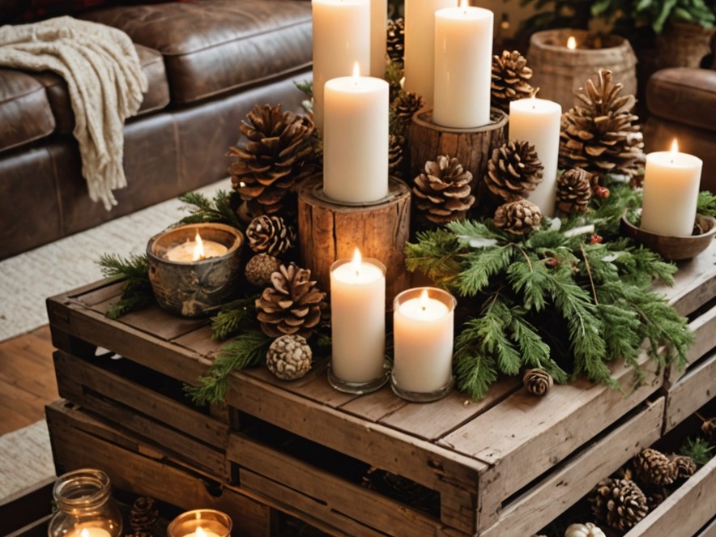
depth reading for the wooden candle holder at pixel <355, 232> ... 209 cm.
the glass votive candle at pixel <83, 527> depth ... 222 cm.
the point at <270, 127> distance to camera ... 215 cm.
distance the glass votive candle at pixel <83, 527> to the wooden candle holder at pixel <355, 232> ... 54 cm.
